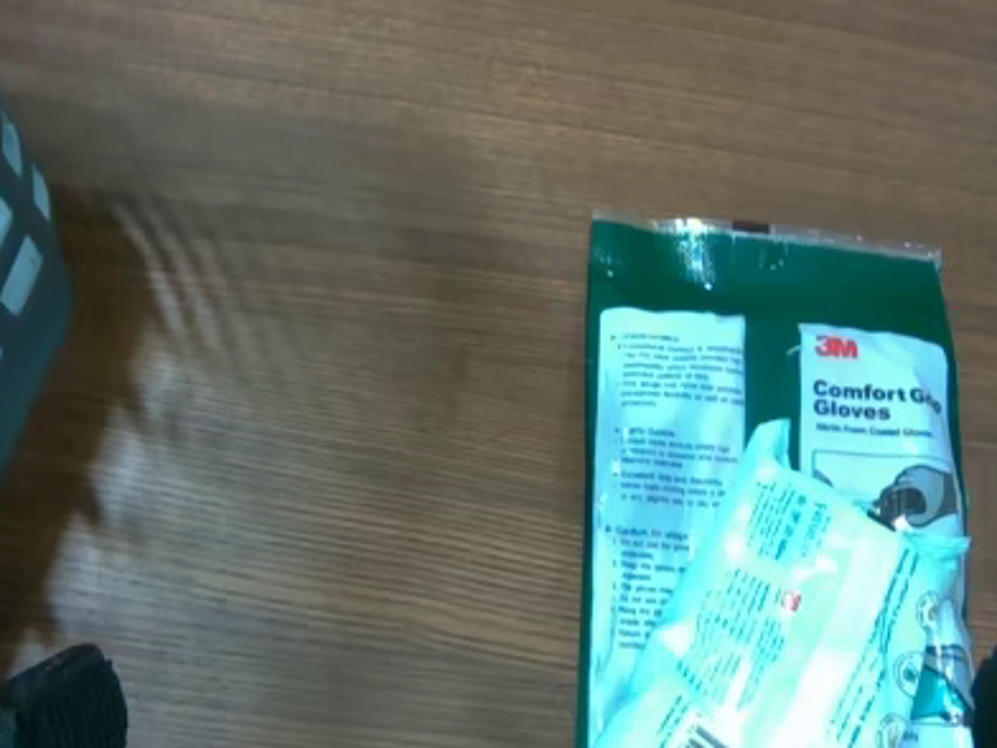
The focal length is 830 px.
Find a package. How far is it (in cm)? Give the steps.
Position in the image: (751, 731)
Edges: (665, 608), (899, 731)
Span in the image = sqrt((899 - 665)**2 + (731 - 608)**2) = 264 px
Physical span ~ 7.2 cm
Distance = focal length * physical span / span in the image = 830 * 7.2 / 264 = 22.6 cm
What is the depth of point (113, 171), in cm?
30.2
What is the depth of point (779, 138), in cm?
34.0
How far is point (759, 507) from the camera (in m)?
0.25
